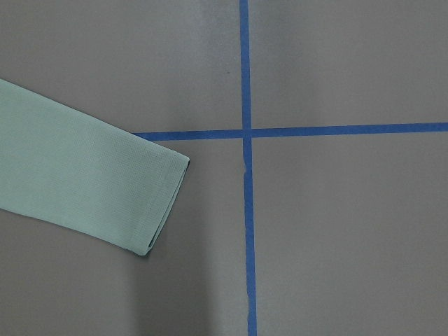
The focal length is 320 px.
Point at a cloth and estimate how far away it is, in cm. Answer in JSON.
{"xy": [77, 173], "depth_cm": 37.8}
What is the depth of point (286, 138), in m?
0.370
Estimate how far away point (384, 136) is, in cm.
36.6
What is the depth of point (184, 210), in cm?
37.2
